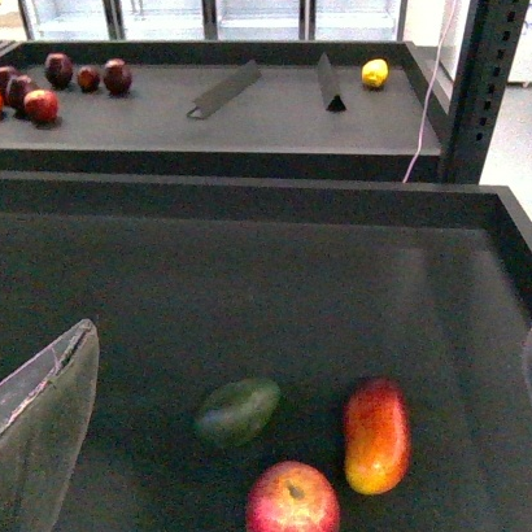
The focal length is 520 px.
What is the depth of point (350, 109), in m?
1.214
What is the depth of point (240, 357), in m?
0.601
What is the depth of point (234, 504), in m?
0.458
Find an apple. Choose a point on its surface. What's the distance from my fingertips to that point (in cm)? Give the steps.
Where the fingertips would meet: pixel (308, 342), depth ≈ 10.0 cm
Apple: pixel (292, 500), depth ≈ 41.3 cm
Ahead = object depth − fingertip depth = 41.3 − 10.0 = 31.3 cm
Right of the fingertips ≈ 1.2 cm
Down from the fingertips ≈ 19.7 cm
Total distance = √(ahead² + right² + down²) = √(31.3² + 1.2² + 19.7²) = 37.0 cm
